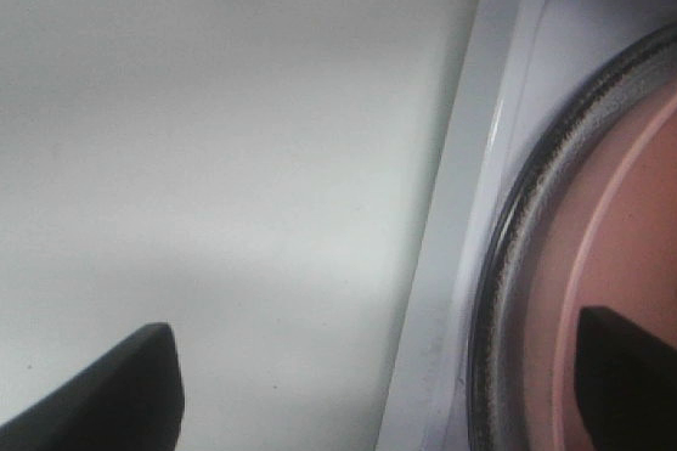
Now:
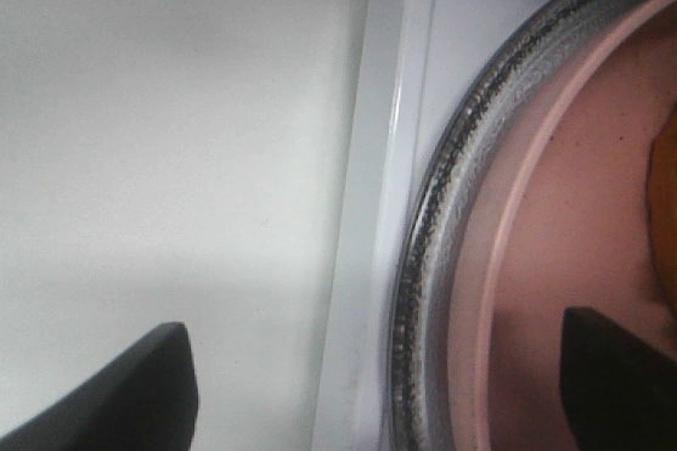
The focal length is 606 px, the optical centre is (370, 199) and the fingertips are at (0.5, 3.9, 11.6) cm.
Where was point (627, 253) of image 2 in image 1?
[674, 266]
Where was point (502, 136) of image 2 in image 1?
[582, 154]
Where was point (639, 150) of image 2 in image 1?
out of view
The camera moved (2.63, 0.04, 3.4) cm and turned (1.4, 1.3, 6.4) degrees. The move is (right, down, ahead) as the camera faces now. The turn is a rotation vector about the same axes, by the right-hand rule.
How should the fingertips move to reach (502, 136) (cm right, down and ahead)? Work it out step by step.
Same point in image 1: (582, 154)
Lens distortion: small
With the camera's turn undone = (582, 154) rotated by (-1.4, -1.3, -6.4) degrees = (561, 147)
Parallax in x = 561 - 502 = 59 px
Pixels from centre = 561 - 370 = 191 px
Depth = (focal length * move right - pixels from centre * move ahead) / parallax = (606 * 2.63 - 191 * 3.4) / 59 = (1593.78 - 649.4) / 59 = 944.38 / 59 = 16.0 cm
Right of the camera = (x - centre x) * depth / focal length = (502 - 370) * 16.0 / 606 = 3.5 cm
Down from the camera = (y - centre y) * depth / focal length = (136 - 199) * 16.0 / 606 = -1.7 cm
Offset = (right, down, depth) - fingertips = (3.5, -1.7, 16.0) - (0.5, 3.9, 11.6) = (3.0, -5.6, 4.4) cm
Between the fingers? no
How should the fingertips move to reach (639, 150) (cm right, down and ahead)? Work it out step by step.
Same point in image 1: out of view, so can't triangulate
Depth by eye: about 18.7 cm
Right of the camera = (x - centre x) * depth / focal length = (639 - 370) * 18.7 / 606 = 8.3 cm
Down from the camera = (y - centre y) * depth / focal length = (150 - 199) * 18.7 / 606 = -1.5 cm
Offset = (right, down, depth) - fingertips = (8.3, -1.5, 18.7) - (0.5, 3.9, 11.6) = (7.8, -5.4, 7.1) cm
Between the fingers? no
